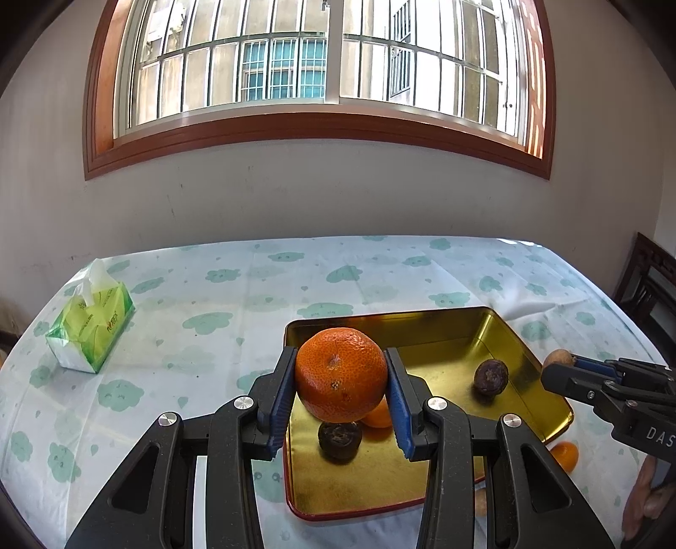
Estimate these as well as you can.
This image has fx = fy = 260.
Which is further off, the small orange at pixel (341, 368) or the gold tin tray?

gold tin tray

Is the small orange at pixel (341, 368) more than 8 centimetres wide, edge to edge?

no

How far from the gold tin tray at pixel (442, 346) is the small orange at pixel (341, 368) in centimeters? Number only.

22.8

